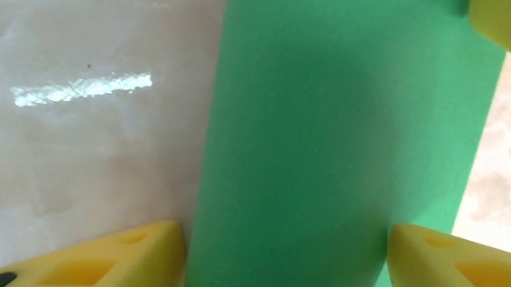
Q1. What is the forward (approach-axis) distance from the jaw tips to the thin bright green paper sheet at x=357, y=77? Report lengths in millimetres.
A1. 18 millimetres

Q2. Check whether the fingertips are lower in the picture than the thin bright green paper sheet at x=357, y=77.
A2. yes

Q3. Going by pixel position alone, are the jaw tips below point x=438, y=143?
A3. yes

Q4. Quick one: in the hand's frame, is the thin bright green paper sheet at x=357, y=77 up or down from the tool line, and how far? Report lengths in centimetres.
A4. 3.9 centimetres up

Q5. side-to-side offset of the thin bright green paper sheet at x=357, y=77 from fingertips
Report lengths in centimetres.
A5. 1.8 centimetres to the right

